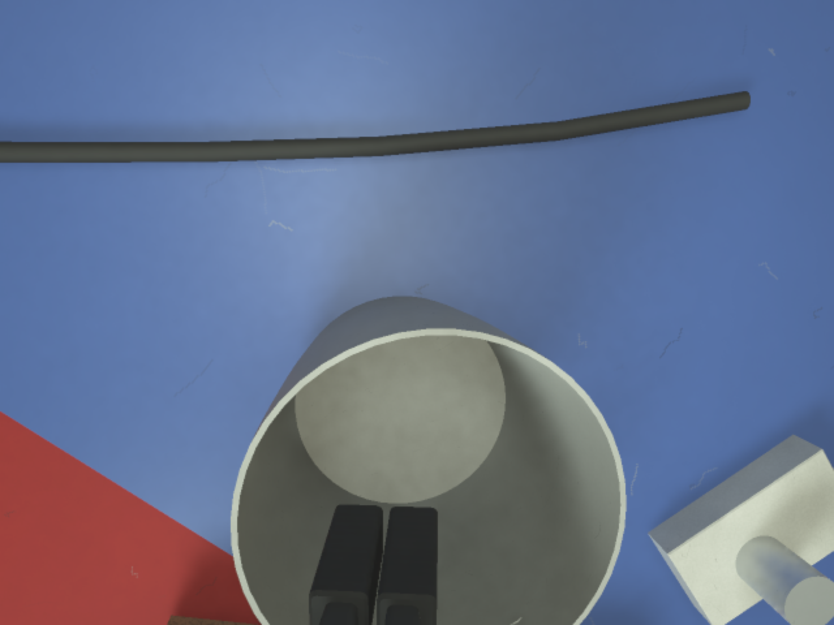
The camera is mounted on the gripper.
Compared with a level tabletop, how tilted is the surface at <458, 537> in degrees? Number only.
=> 86
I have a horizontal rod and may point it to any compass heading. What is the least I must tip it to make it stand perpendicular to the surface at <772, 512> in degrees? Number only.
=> 90
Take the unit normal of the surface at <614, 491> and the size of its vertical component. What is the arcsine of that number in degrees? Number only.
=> 3
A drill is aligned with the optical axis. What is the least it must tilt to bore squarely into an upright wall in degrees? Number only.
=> 79
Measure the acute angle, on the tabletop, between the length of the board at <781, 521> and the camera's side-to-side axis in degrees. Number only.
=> 33
